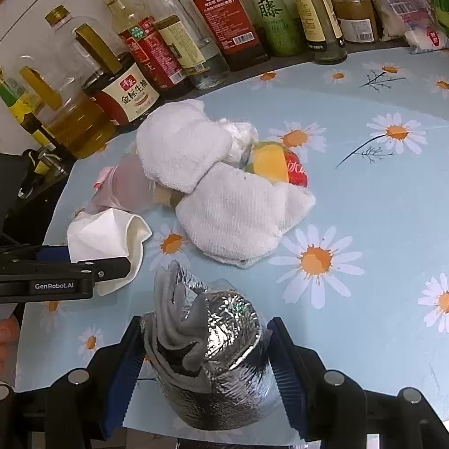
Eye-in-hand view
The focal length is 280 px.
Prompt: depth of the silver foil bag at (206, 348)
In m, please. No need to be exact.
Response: about 0.10 m

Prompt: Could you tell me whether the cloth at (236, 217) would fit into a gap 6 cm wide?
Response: no

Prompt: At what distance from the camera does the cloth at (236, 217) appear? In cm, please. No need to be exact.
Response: about 19 cm

